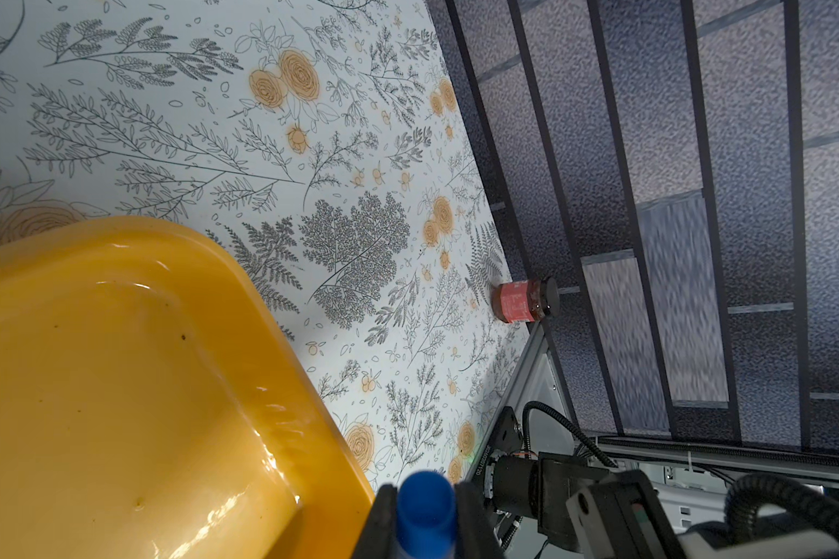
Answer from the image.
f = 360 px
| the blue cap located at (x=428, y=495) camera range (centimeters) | 8.2 |
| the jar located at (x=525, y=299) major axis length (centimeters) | 9.3 |
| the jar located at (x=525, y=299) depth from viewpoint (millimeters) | 502 |
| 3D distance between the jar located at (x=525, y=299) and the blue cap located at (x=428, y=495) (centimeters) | 44.5 |
